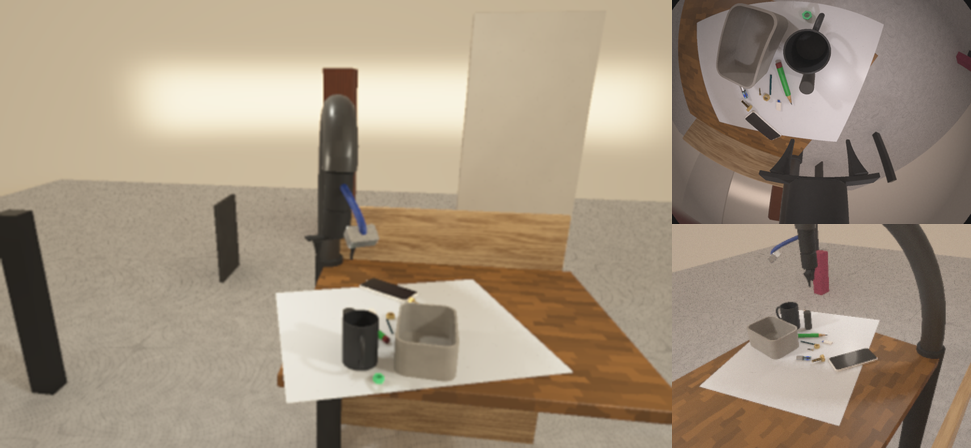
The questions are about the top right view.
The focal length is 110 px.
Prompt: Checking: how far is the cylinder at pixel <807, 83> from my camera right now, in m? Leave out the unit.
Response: 0.210

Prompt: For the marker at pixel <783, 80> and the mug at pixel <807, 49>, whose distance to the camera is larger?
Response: marker

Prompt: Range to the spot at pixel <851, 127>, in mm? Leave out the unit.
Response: 1502

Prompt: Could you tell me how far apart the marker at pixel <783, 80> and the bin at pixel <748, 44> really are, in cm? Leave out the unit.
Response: 14.1

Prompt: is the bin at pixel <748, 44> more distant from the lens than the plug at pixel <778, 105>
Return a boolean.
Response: False

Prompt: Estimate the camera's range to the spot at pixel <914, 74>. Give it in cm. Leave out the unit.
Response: 96.4

